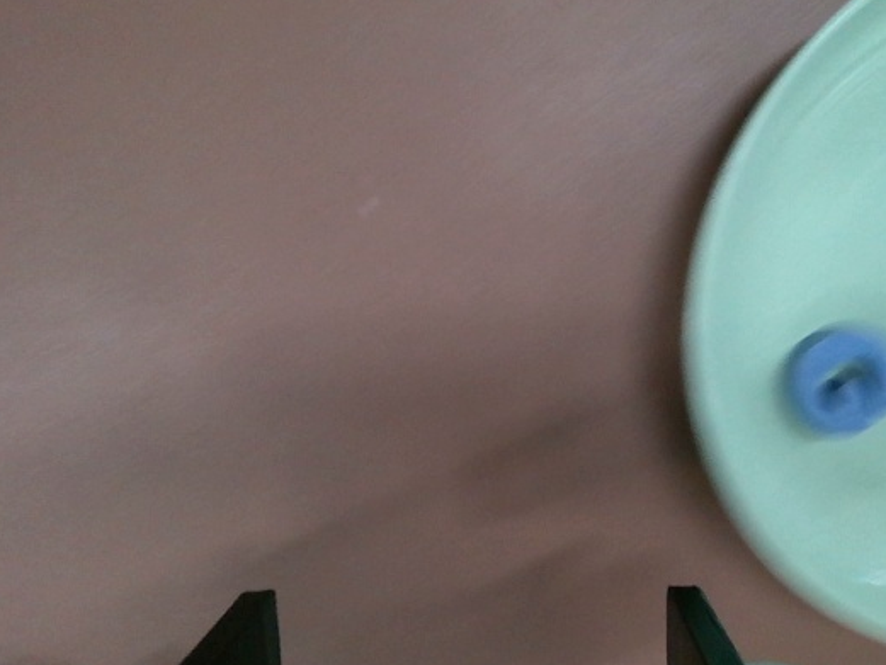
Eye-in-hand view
Which horizontal and vertical shift centers the end effector on the blue letter located at <842, 378>? Round it. Answer: right by 4 inches; up by 2 inches
